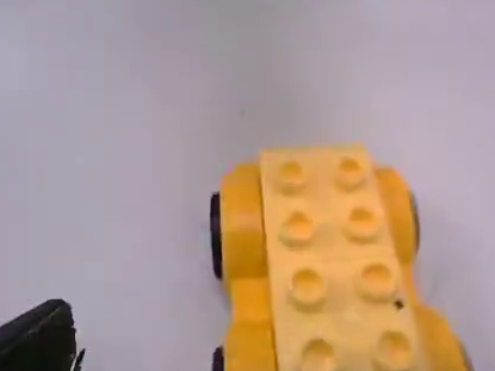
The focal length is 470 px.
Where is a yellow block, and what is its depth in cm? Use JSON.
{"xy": [351, 354], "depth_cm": 9.8}
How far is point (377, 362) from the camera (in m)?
0.10
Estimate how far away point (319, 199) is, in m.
0.13
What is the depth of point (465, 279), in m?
0.16
